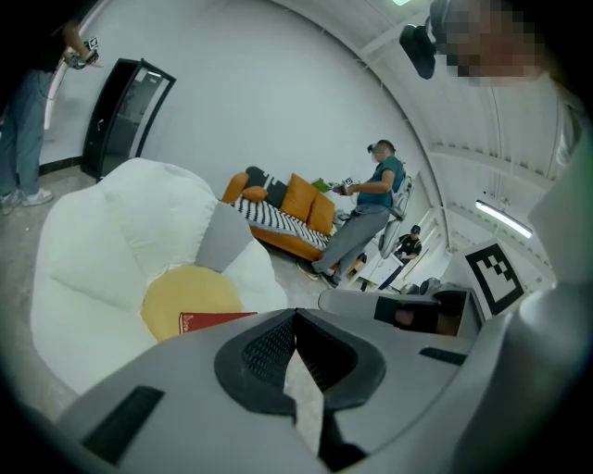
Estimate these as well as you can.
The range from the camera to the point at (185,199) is 0.437 m.
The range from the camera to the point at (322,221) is 1.722 m.
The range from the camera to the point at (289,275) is 1.326 m.
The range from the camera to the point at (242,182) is 0.992 m.
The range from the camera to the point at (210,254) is 0.562 m.
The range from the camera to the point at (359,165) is 1.733 m.
